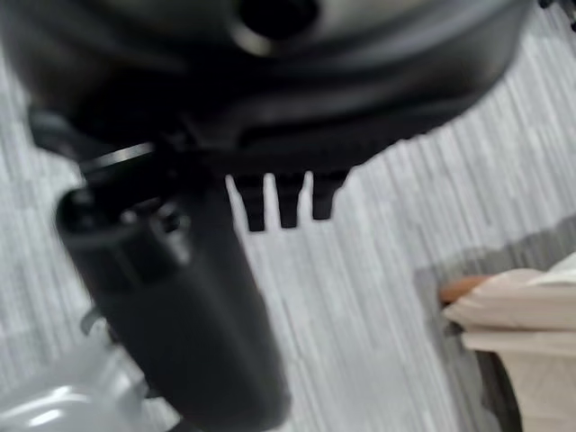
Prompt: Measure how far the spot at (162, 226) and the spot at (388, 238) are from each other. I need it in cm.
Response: 87.6 cm

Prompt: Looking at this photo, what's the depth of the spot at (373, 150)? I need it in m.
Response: 0.062 m

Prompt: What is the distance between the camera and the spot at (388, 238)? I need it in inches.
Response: 33.9 in

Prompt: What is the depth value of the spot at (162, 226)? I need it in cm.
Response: 5.9 cm

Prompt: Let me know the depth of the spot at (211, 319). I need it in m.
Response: 0.066 m

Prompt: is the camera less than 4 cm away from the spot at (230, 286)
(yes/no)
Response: no

